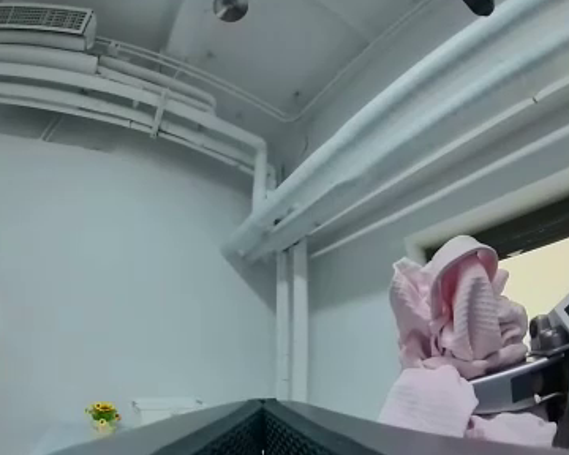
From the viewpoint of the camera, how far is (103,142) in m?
1.575

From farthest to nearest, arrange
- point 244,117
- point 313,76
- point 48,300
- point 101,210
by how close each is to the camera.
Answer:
point 244,117 > point 313,76 > point 101,210 > point 48,300

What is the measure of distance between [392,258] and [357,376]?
2.137 feet

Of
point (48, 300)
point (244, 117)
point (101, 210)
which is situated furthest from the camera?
point (244, 117)

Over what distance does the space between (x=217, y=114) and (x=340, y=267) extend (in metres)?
1.766

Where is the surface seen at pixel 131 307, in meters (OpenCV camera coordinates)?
(-0.943, 0.462, 1.238)

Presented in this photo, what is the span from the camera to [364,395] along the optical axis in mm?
997

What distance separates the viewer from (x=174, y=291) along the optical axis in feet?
4.737

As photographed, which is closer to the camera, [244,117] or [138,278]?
[138,278]

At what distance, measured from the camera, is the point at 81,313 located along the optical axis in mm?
1042

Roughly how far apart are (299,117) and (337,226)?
3.427 ft

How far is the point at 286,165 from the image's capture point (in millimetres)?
2084

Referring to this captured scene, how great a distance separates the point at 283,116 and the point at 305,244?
1.111m

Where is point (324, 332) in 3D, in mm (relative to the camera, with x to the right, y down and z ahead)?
(258, 635, 1360)

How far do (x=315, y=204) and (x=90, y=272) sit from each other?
1392 mm

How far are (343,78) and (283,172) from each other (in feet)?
2.917

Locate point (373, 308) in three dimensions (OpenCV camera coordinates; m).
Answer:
(0.475, 0.409, 1.167)

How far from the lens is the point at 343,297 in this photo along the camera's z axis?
1.351 meters

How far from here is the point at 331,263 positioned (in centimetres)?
152.7

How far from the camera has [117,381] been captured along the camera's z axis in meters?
0.989

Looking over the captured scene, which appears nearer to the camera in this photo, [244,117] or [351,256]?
[351,256]

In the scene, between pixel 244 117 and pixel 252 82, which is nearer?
pixel 252 82

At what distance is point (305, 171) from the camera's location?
1.091 m
